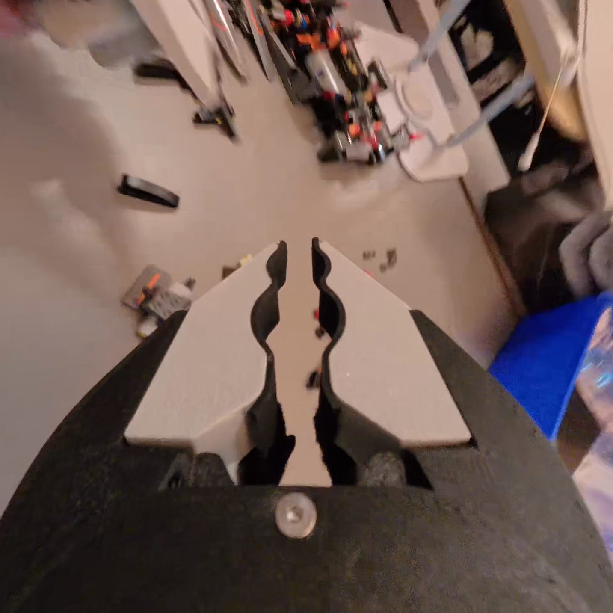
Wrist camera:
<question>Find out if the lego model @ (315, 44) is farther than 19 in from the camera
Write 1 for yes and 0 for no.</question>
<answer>0</answer>
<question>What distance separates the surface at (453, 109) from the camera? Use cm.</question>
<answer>53.8 cm</answer>
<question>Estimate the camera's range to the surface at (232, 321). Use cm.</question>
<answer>9.0 cm</answer>
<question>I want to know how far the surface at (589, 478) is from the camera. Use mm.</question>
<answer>402 mm</answer>
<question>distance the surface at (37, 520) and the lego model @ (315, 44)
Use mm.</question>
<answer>409 mm</answer>
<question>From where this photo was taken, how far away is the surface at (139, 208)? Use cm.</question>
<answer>23.0 cm</answer>
